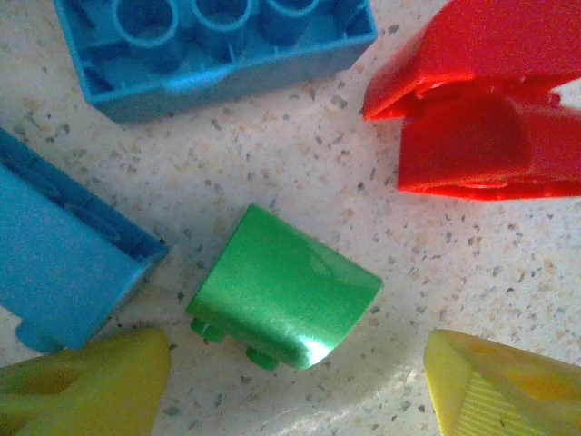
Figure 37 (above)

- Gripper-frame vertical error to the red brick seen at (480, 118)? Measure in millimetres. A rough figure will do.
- Up by 58 mm
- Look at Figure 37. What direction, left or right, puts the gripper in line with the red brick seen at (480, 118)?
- Right
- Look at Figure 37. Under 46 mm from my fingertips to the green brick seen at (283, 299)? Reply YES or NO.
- YES
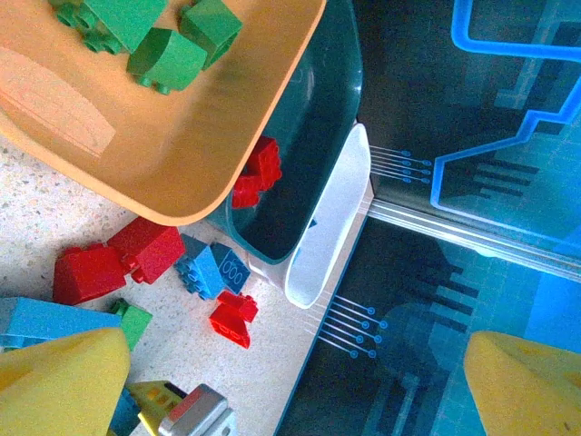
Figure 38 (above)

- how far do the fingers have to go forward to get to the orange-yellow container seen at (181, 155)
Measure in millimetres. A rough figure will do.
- 180 mm
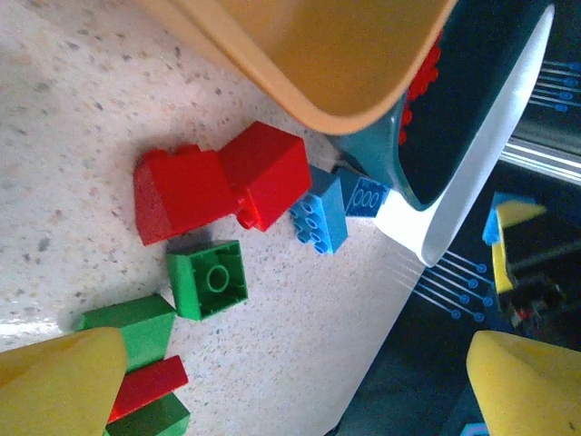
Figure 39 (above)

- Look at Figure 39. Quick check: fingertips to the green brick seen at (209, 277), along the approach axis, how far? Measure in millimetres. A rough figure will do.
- 73 mm
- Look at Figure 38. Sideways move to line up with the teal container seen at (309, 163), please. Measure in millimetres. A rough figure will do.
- Right by 14 mm
